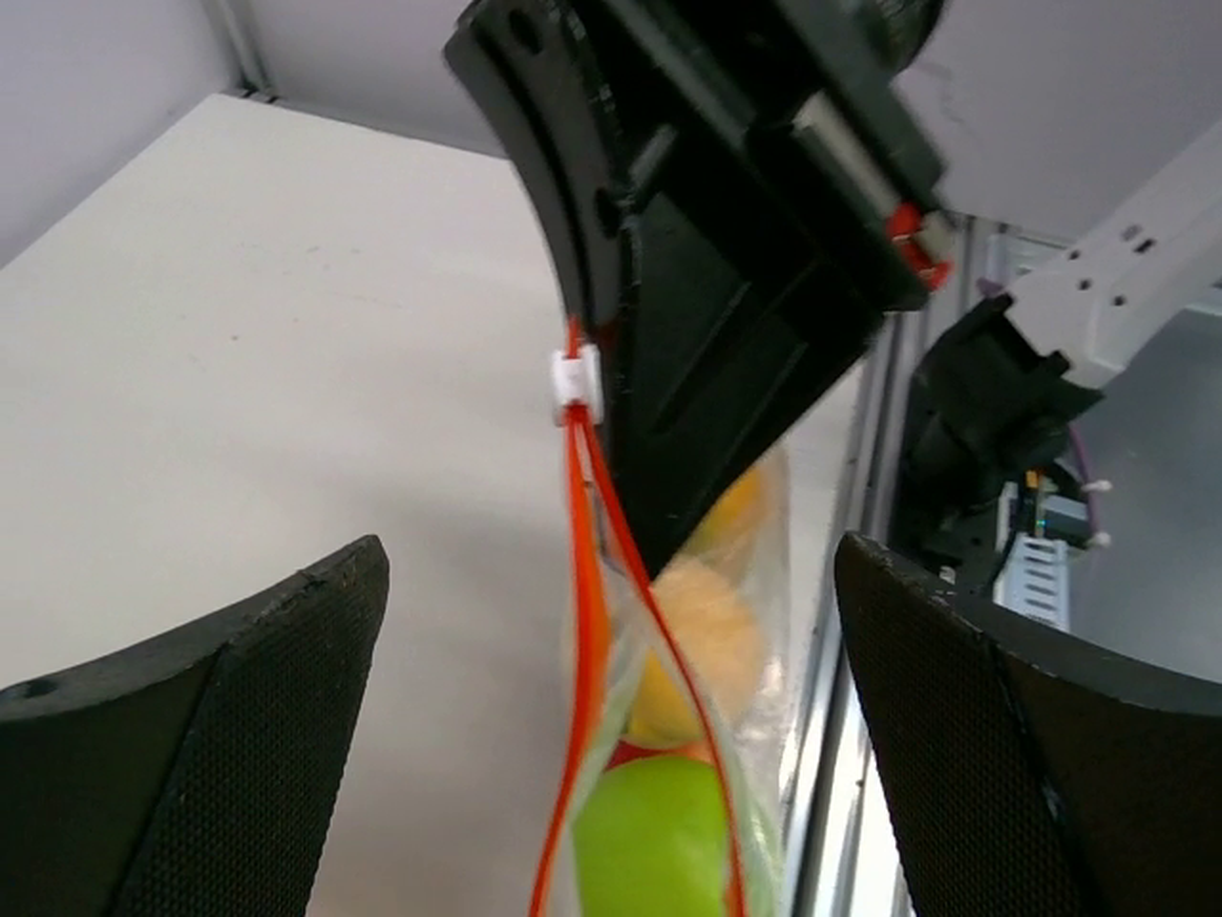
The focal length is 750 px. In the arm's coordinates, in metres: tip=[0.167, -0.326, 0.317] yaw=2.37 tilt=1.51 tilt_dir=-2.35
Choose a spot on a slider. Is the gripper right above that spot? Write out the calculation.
Slider: at (579, 388)
Where the gripper would land: (606, 615)
Offset right in the picture ~ -0.006 m
Offset up in the picture ~ 0.028 m
Picture right, in the arm's axes = (cos(yaw), sin(yaw)) = (cos(2.37), sin(2.37)) = (-0.717, 0.697)
Picture up, in the arm's axes = (-sin(yaw), cos(yaw)) = (-0.697, -0.717)
Move = offset right * picture right + offset up * picture up = -0.006 * (-0.717, 0.697) + 0.028 * (-0.697, -0.717) = (-0.015, -0.024) m
Goal = tip + move = (0.167, -0.326) + (-0.015, -0.024) = (0.152, -0.350) m
Length of the move = sqrt((-0.015)**2 + (-0.024)**2) = 0.028 m
Lined up (within 0.02 m)? 0.028 >= 0.02, so no
